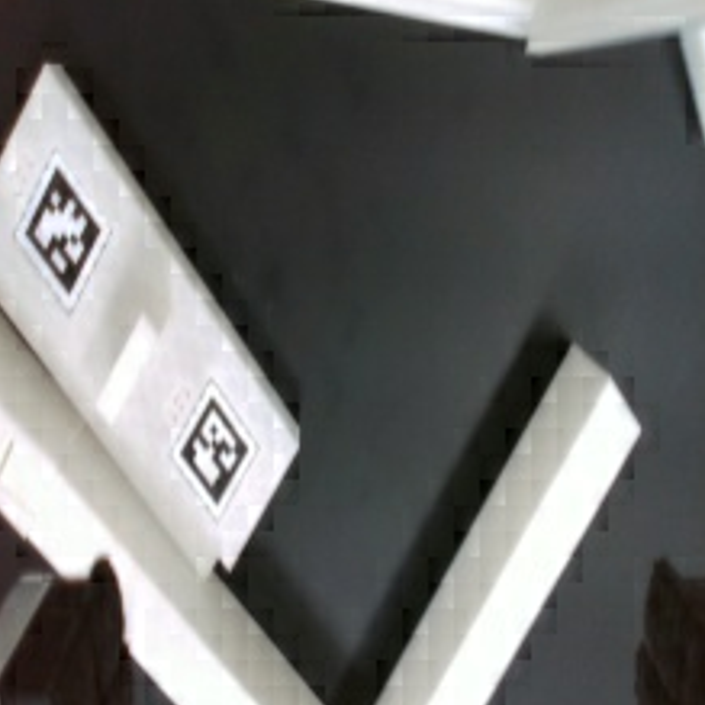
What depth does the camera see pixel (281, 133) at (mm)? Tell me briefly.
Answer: Pixel (281, 133) sits 209 mm from the camera.
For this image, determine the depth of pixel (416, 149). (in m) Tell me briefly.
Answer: The depth of pixel (416, 149) is 0.215 m.
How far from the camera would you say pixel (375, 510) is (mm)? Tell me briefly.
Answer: In this image, the depth of pixel (375, 510) is roughly 238 mm.
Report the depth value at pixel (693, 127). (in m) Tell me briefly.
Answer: Pixel (693, 127) sits 0.224 m from the camera.
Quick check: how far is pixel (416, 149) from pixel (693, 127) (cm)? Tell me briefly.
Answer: Taking depth into account, pixel (416, 149) and pixel (693, 127) are 12.4 cm apart.
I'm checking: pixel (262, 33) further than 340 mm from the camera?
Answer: No.
